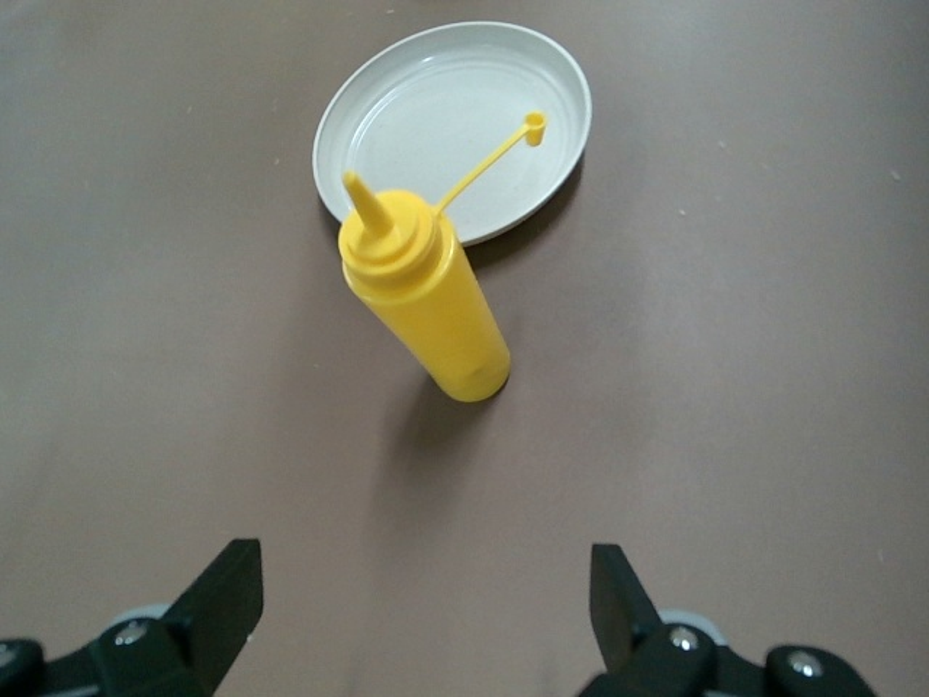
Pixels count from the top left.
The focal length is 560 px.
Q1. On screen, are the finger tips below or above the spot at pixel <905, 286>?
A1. Below.

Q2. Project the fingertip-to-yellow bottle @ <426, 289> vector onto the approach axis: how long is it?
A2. Around 6 cm.

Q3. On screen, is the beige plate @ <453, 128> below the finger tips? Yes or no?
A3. No.

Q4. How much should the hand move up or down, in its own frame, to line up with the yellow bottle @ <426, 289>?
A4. 8 cm up.

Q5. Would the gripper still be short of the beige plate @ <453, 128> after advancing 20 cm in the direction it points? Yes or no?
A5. Yes.

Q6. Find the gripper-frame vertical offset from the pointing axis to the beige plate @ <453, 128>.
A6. 19 cm up.

